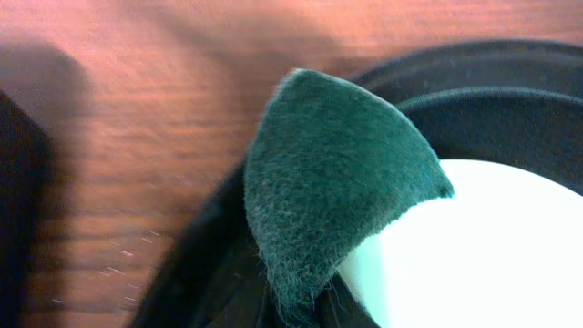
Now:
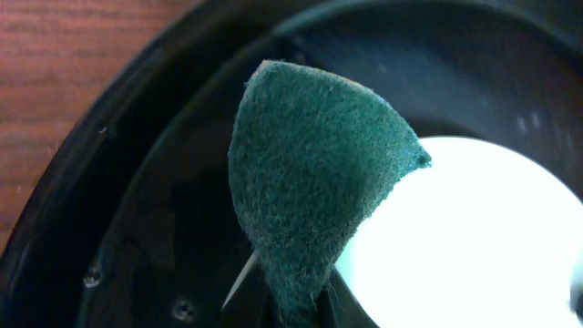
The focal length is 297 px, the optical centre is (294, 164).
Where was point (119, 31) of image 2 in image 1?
[208, 135]
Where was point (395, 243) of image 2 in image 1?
out of view
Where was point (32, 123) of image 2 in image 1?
[136, 214]
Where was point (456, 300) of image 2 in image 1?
out of view
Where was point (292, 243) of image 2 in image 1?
moved
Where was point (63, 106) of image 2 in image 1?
[160, 199]
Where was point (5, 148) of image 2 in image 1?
[115, 235]
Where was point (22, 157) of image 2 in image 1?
[126, 243]
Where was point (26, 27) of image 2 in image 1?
[141, 136]
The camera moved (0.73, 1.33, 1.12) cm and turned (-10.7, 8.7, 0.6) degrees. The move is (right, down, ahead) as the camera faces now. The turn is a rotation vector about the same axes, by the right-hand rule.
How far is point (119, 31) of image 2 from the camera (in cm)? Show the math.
Same point in image 1: (208, 135)
Lens distortion: small
Without the rotation = (208, 135) rotated by (10.7, -8.7, -0.6) degrees = (151, 75)
Parallax in y = 75 - 31 = 44 px
Pixels from centre = 75 - 164 = -89 px
Depth = (focal length * move down - pixels from centre * move ahead) / parallax = (297 * 1.33 - (-89) * 1.12) / 44 = (395.01 - (-99.68)) / 44 = 494.69 / 44 = 11.2 cm
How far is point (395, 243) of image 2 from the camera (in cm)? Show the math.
Same point in image 1: out of view, so can't triangulate
Depth by eye ≈ 12.1 cm
